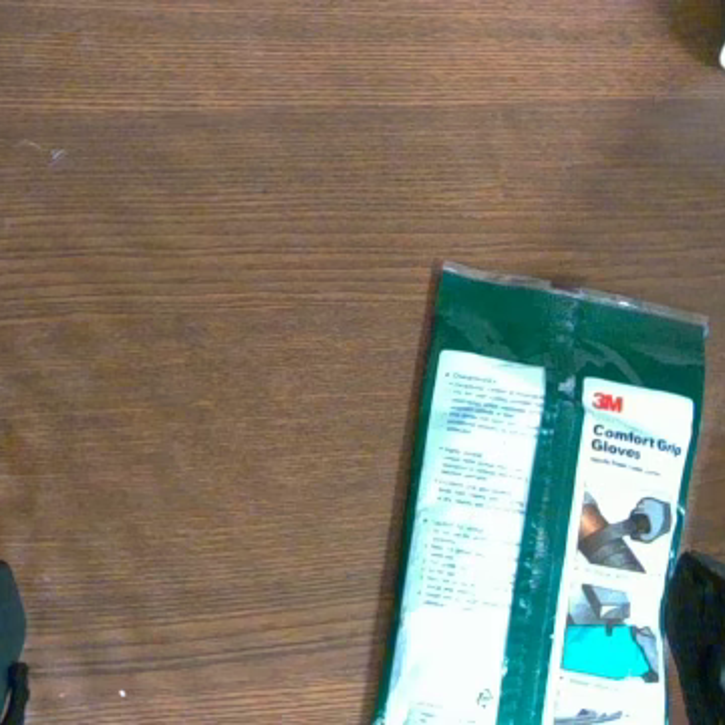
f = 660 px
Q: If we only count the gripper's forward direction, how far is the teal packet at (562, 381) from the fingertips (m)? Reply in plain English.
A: Something like 0.210 m.
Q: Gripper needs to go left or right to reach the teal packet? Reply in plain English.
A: The teal packet? right.
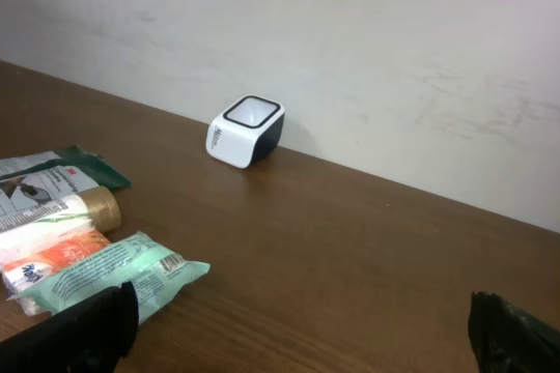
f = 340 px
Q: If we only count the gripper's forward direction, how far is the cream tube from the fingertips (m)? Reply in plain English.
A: Something like 0.168 m.
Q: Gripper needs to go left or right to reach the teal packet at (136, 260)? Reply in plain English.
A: The teal packet at (136, 260)? left.
